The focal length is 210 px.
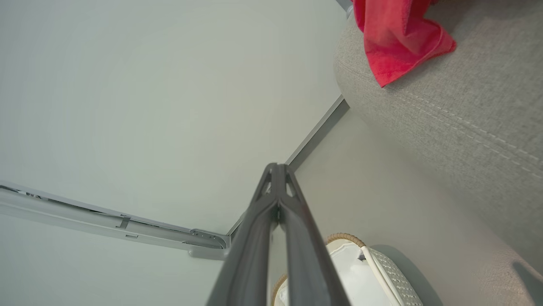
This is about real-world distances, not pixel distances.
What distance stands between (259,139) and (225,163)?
0.151 meters

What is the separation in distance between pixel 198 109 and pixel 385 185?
0.545m

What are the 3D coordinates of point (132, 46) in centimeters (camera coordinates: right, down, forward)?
(-32.9, -25.2, 48.2)

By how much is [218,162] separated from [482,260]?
2.228ft

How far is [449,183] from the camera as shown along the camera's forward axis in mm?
193

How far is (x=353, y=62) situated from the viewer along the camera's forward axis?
0.286m

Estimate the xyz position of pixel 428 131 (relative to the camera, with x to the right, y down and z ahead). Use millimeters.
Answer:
(143, -19, 187)

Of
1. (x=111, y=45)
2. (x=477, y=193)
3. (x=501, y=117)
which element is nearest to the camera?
(x=501, y=117)

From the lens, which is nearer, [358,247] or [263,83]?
[358,247]

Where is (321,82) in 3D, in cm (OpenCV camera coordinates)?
(15.5, -21.7, 64.0)

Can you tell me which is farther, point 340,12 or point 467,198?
point 340,12

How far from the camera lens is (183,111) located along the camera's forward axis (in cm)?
60.1

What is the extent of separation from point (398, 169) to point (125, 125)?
73.5cm

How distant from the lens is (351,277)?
441 mm

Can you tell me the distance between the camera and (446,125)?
16.7 cm

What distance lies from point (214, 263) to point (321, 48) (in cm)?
82.3

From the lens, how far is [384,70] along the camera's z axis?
8.52 inches

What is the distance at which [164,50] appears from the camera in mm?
505

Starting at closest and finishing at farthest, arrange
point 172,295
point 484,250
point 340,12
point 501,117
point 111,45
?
point 501,117 < point 484,250 < point 111,45 < point 340,12 < point 172,295

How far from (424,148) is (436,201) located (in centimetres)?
29.8

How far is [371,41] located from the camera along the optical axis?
0.205m

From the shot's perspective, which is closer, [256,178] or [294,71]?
[294,71]

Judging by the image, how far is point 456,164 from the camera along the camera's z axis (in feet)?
0.555
